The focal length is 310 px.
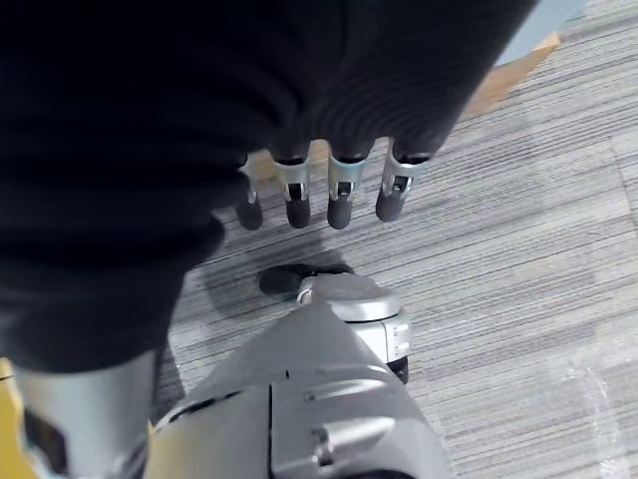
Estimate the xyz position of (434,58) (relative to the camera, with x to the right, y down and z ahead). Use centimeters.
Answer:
(2.8, -4.1, 6.7)

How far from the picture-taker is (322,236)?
59.0 cm

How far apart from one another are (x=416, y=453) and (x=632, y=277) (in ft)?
2.424

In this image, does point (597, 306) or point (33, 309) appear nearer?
point (33, 309)

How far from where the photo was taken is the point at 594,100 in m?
0.578

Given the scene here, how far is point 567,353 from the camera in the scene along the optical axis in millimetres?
588

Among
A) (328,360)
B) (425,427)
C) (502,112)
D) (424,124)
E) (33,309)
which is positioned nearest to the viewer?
(33,309)

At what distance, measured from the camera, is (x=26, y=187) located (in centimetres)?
6.8

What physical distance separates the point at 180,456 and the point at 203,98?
0.108m

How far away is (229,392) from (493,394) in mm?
619

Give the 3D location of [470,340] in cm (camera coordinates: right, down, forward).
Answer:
(31.6, 16.5, 59.8)

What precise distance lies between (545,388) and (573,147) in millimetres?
456

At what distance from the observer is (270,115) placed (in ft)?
0.204

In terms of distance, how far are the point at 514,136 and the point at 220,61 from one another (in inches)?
27.08

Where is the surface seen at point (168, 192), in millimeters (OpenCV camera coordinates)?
(-24, -11, 57)

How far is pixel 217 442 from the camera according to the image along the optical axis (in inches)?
5.33

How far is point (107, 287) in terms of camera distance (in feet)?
0.199

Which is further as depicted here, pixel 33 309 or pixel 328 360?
pixel 328 360

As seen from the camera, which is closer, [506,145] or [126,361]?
[126,361]

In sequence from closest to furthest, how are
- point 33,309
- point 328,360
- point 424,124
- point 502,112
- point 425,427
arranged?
point 33,309 → point 424,124 → point 425,427 → point 328,360 → point 502,112

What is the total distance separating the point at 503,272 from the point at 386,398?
55.4 centimetres

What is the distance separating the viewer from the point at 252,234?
0.599 metres

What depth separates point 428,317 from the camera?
0.598 meters
